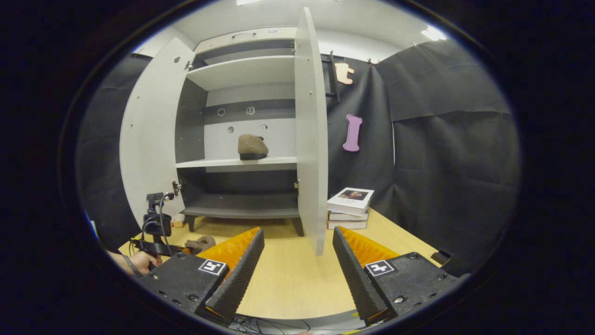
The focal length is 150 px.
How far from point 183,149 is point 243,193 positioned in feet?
1.174

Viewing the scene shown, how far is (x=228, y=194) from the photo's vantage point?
634 mm

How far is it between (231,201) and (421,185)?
1.080m

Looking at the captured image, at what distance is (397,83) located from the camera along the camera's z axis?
71.6 centimetres

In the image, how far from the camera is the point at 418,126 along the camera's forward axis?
674 mm

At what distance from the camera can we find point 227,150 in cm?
69.6

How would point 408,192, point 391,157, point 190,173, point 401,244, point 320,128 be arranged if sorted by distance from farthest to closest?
point 391,157 → point 408,192 → point 190,173 → point 401,244 → point 320,128

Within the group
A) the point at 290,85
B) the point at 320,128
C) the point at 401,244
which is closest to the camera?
the point at 320,128

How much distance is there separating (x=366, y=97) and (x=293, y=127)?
685 millimetres

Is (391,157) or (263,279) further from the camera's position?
(391,157)

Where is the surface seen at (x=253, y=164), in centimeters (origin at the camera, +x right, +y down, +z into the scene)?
(-13.6, -2.4, 43.3)

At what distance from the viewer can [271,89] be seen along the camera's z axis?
25.75 inches

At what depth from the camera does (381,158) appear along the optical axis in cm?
97.1

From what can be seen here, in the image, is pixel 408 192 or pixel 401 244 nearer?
pixel 401 244

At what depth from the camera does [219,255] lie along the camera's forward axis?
8.3 cm

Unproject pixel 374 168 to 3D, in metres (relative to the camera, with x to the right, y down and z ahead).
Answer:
(0.566, -0.020, 0.993)

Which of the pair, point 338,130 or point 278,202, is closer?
point 278,202

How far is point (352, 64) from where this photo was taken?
85.7 centimetres

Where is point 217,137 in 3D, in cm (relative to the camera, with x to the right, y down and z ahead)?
(-42.1, -19.6, 67.6)

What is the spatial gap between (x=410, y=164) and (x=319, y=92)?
3.083 feet

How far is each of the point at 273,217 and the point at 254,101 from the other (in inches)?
24.76

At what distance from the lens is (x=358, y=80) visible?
2.865ft

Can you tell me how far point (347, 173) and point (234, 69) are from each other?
3.207 feet
